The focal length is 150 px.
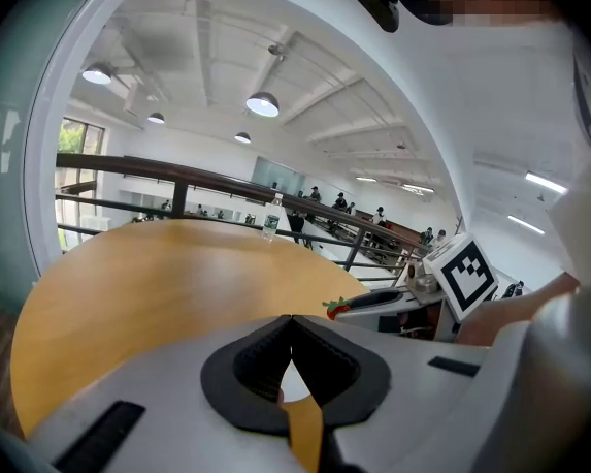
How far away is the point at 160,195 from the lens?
4.402 m

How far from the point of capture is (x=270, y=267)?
20.05 inches

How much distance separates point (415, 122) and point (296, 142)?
5.600 m

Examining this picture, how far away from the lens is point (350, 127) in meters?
4.168

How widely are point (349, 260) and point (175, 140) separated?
6.649 metres

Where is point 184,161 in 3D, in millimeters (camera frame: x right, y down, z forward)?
(-4052, -2763, 4610)

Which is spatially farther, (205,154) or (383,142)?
(205,154)

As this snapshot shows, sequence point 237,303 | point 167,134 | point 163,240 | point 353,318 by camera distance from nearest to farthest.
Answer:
point 353,318 → point 237,303 → point 163,240 → point 167,134

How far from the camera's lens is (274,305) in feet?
1.138

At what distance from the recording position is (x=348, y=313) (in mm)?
174

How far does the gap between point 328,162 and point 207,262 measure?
24.338ft

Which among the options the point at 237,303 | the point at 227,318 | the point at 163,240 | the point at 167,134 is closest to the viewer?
the point at 227,318

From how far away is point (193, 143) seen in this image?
4528mm

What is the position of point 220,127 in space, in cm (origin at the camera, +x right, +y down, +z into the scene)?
(-273.8, -403.4, 468.6)

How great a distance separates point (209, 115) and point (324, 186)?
544.2cm

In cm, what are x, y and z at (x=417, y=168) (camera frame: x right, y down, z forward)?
(423.1, -234.0, 439.5)

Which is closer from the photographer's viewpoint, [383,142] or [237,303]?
[237,303]

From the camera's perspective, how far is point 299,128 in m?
5.416

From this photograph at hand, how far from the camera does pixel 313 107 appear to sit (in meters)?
3.919

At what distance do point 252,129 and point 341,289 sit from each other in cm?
655.1

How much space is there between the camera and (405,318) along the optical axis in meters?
0.141

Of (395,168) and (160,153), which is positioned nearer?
(160,153)

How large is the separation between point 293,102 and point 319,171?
3241 mm
